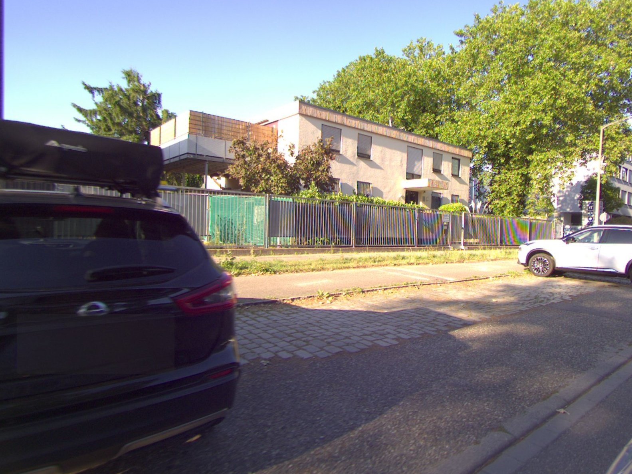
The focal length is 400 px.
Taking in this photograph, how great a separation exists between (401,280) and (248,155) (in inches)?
420

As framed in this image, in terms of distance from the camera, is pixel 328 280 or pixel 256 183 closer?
pixel 328 280

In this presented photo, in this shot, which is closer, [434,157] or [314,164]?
[314,164]

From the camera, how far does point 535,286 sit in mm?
9710

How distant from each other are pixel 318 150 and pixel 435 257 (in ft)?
21.5

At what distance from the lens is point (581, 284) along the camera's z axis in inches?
410

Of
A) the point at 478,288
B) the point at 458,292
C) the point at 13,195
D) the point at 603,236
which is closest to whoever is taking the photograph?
the point at 13,195

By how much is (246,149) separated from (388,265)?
8502 mm

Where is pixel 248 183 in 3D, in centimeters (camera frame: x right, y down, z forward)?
(-285, -220, 1699)

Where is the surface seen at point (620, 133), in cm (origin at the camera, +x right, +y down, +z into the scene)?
(1987, -650, 2490)

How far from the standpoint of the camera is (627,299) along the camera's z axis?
8.32 m

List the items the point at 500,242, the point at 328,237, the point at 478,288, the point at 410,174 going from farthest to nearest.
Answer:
the point at 410,174, the point at 500,242, the point at 328,237, the point at 478,288

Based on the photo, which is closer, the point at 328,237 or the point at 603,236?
the point at 603,236

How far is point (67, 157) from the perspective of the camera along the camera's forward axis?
2.43m

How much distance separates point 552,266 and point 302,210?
864cm

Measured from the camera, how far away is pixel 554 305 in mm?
7564

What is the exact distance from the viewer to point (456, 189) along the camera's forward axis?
29614 mm

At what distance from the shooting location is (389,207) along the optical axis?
17.9 meters

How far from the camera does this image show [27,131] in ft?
7.68

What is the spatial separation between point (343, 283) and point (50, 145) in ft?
21.9

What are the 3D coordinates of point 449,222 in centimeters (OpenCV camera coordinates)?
(716, -73, 2085)

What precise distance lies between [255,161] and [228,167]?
4.44 feet

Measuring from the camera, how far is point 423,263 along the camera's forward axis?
13025 millimetres
